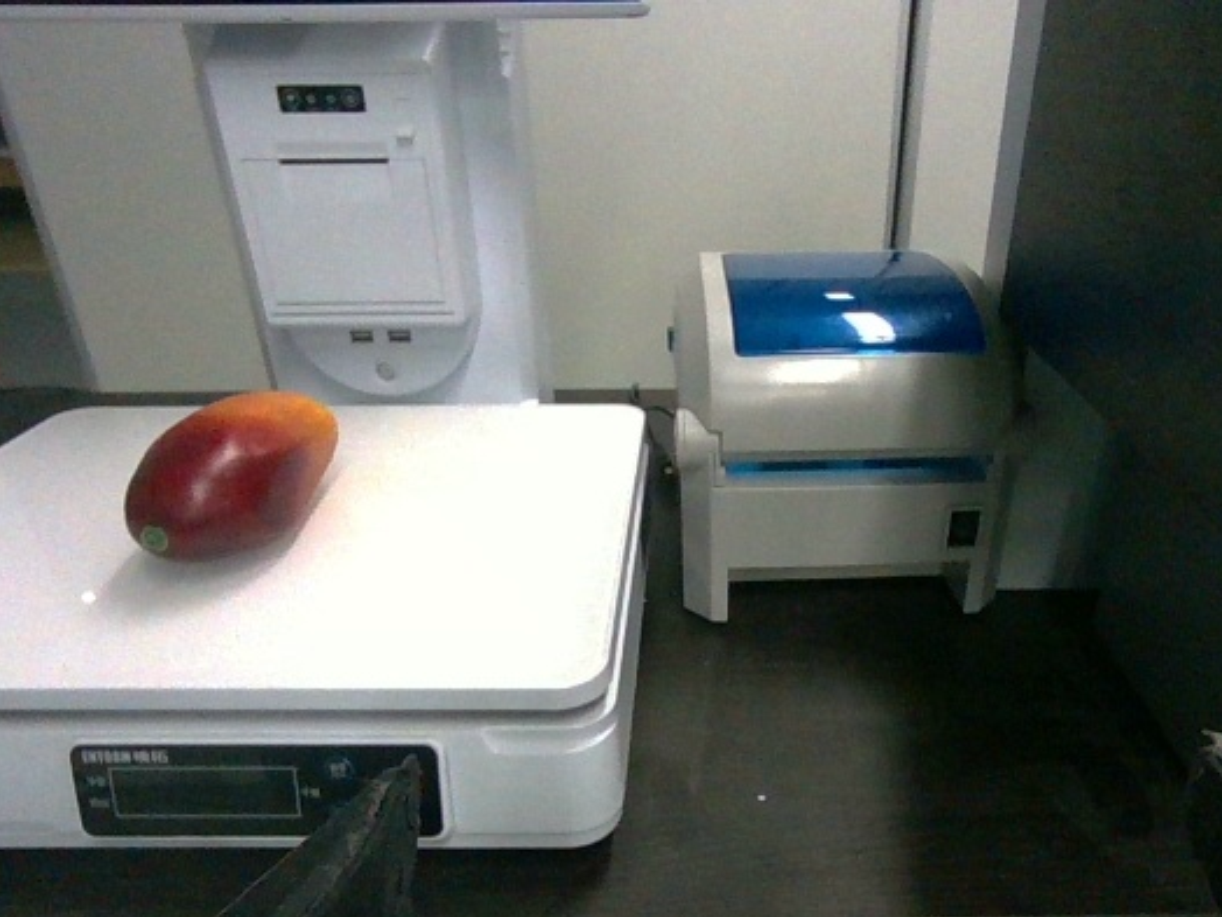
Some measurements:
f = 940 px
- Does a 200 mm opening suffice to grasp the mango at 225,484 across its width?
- Yes.
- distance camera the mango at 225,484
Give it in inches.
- The depth is 14.6 in.
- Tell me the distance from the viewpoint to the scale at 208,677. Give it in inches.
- About 12.9 in.
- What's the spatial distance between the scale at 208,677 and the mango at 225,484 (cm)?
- ~8.6 cm
